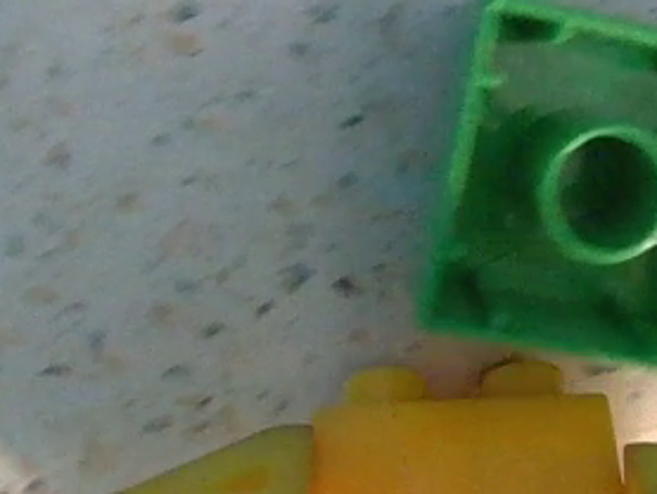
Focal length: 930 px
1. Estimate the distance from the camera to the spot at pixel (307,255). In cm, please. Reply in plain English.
It's 10.7 cm away.
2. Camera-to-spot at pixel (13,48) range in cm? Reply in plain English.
10.3 cm.
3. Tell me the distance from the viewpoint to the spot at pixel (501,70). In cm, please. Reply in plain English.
Around 10.0 cm.
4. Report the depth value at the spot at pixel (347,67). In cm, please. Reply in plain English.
Roughly 10.3 cm.
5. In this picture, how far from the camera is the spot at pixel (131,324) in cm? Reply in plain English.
Roughly 10.9 cm.
